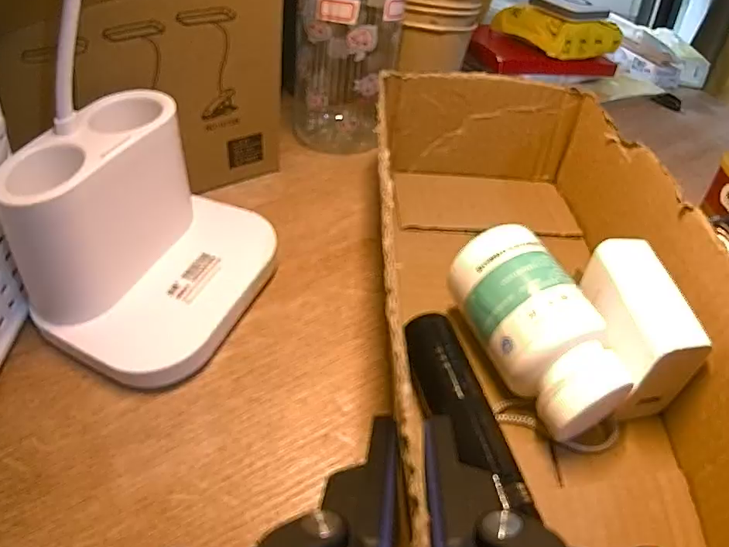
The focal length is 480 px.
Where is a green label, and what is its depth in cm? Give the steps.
Pixel: (509, 283)
Endpoints: (470, 317), (554, 259)
Apparent size = √((554 − 470)² + (317 − 259)²) = 102 px
Physical size ≈ 3.8 cm
Depth = focal length × physical size / apparent size = 480 × 3.8 / 102 = 17.9 cm
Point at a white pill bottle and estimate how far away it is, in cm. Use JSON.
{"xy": [544, 335], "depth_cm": 15.2}
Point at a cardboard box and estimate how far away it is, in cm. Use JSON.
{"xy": [183, 4], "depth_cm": 16.7}
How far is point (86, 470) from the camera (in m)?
0.13
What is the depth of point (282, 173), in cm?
26.5
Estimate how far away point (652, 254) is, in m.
0.17
